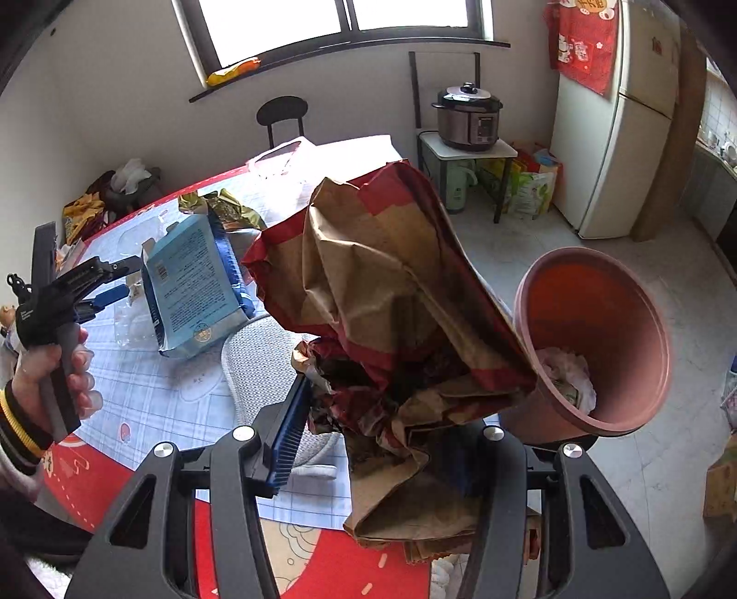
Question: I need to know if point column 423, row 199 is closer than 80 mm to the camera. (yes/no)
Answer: yes

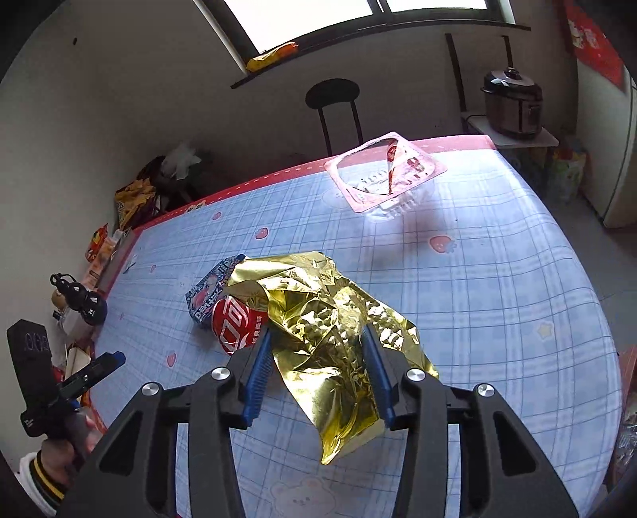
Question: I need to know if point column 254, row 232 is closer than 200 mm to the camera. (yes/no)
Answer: no

